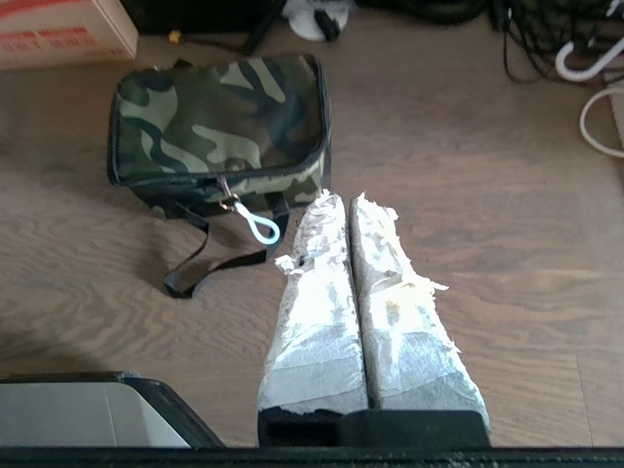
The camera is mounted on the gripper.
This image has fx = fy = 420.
Estimate depth: the camouflage bag located at x=216, y=124. (in centimeters) Just the number. 59.2
How much extra distance from the camera does the point at x=17, y=50 have compared with the point at x=480, y=330 in centimeters? Just the number. 17.7
Measure the point at x=451, y=156 to the camouflage bag located at x=216, y=124, straight line. (in centimeters) Just the number. 40.3
I want to know how far the point at x=592, y=34 is from the camera. (in centimeters) Just the number. 73.9
What's the distance from my viewpoint to the point at x=234, y=231 in centimeters? Just the number. 72.2
What's the z-distance of the point at x=300, y=71 from the camera in centimeters? Just the number. 61.0
how far the point at x=41, y=118 from the point at x=234, y=231
(in centimeters) Just the number. 48.0
From the point at x=592, y=34, how far is the point at x=300, y=71 in centimeters? Just the number. 54.3
